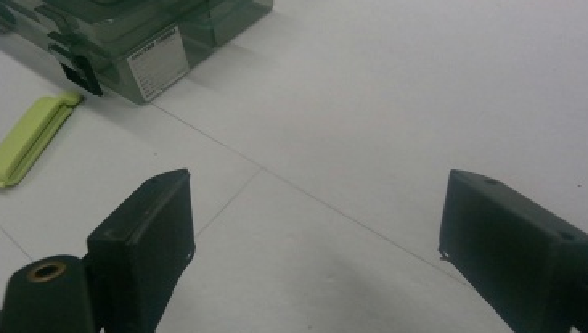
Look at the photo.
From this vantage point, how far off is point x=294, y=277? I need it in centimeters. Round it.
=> Approximately 14 centimeters.
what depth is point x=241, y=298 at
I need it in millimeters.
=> Around 131 millimeters.
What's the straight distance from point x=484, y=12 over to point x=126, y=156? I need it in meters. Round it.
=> Around 0.26 meters.
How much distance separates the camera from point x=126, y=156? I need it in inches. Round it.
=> That's 7 inches.
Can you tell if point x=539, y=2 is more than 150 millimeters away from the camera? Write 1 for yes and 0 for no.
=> 1
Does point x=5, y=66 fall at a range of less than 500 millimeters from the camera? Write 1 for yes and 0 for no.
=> 1
